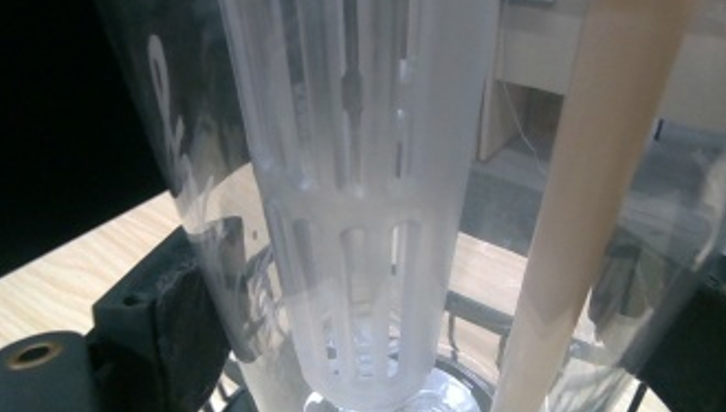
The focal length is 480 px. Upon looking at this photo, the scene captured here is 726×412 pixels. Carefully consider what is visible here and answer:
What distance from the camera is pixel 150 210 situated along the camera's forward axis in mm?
464

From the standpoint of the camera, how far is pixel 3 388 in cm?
5.5

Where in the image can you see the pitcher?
[375,159]

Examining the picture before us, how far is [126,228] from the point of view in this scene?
0.443m

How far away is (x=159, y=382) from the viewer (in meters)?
0.067

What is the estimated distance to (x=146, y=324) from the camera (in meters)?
0.064

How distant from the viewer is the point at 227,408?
27.0 cm

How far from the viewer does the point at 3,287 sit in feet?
1.277

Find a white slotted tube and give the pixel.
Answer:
[357,203]

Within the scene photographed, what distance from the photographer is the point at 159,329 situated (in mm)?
66
